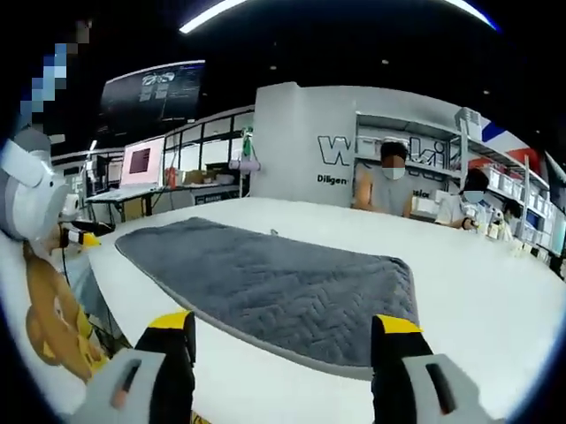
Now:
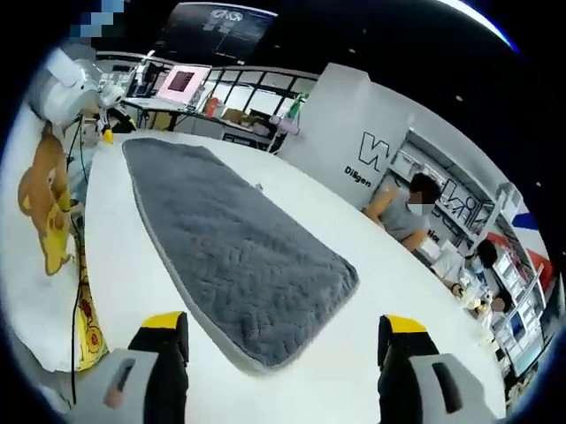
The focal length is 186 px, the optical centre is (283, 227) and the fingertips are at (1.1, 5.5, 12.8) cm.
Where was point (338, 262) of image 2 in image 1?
[384, 261]
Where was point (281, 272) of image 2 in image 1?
[360, 295]
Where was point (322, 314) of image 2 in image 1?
[409, 307]
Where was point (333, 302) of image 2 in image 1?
[408, 293]
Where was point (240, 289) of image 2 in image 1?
[348, 327]
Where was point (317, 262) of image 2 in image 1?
[372, 271]
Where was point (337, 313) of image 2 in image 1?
[415, 299]
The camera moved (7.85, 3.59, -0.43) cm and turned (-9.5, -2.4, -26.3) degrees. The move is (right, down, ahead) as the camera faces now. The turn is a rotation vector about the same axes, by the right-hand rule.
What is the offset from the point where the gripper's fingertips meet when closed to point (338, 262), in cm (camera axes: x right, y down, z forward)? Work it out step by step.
Same point in image 1: (384, 261)
Lens distortion: too large to triangulate
Depth by eye ≈ 36.2 cm
Right of the camera ≈ 11.1 cm
Down from the camera ≈ 7.2 cm
From the fingertips = (right, down, depth) − fingertips = (11.1, 7.2, 36.2) − (1.1, 5.5, 12.8) = (10.0, 1.7, 23.4) cm
Between the fingers? no
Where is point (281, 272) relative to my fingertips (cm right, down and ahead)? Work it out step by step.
Same point in image 1: (360, 295)
Lens distortion: too large to triangulate
Depth by eye ≈ 26.3 cm
Right of the camera = (x − centre x) × depth ÷ focal length = (281 − 283) × 26.3 ÷ 186 = -0.3 cm
Down from the camera = (y − centre y) × depth ÷ focal length = (272 − 227) × 26.3 ÷ 186 = 6.4 cm
From the fingertips = (right, down, depth) − fingertips = (-0.3, 6.4, 26.3) − (1.1, 5.5, 12.8) = (-1.4, 0.9, 13.5) cm
Between the fingers? no
